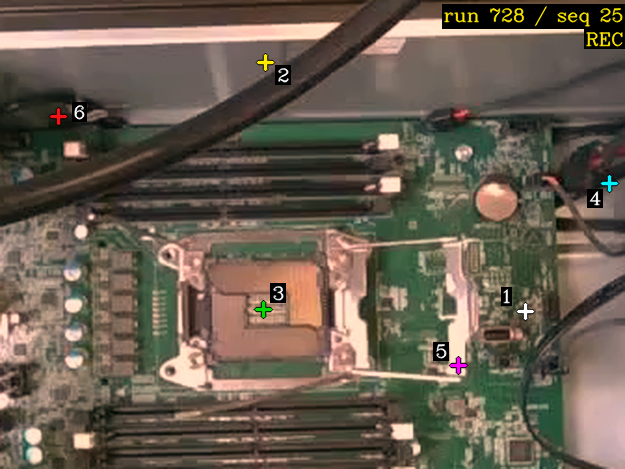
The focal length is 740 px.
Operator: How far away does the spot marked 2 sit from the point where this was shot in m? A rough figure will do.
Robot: 0.27 m, roughly.
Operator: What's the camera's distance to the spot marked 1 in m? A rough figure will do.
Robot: 0.36 m from the camera.
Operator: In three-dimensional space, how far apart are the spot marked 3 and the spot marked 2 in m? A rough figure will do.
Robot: roughly 0.13 m
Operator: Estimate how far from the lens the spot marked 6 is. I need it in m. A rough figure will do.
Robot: Roughly 0.34 m.
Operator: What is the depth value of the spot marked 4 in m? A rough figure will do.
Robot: Its depth is about 0.37 m.
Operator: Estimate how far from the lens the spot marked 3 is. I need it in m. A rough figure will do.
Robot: It's 0.35 m away.
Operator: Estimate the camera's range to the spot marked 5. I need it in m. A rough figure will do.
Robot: I'd say 0.31 m.
